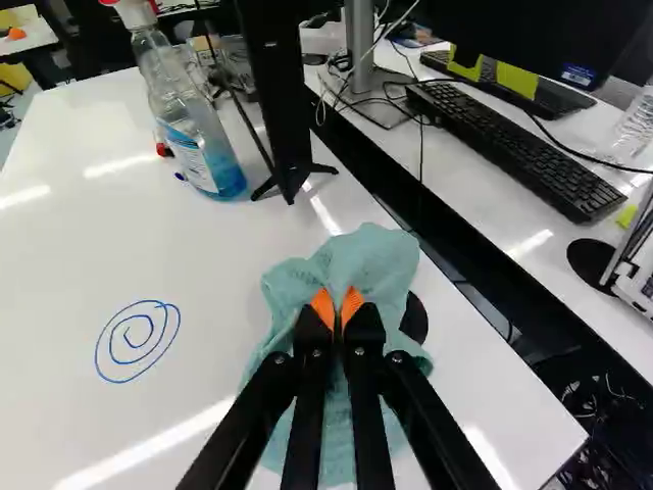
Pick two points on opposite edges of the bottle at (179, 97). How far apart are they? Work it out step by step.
Real size ~ 6.3 cm
Opposite edges: (152, 112), (197, 88)
Size in the image = sqrt((197 - 152)**2 + (112 - 88)**2) = 51 px
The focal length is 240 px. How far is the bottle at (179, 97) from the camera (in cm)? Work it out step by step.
Distance = focal length * real size / size in the image = 240 * 6.3 / 51 = 29.6 cm
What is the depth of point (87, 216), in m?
0.375
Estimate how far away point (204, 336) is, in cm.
27.2
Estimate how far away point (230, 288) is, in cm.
30.5
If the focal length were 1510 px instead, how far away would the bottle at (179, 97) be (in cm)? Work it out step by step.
Distance = focal length * real size / size in the image = 1510 * 6.3 / 51 = 186.5 cm
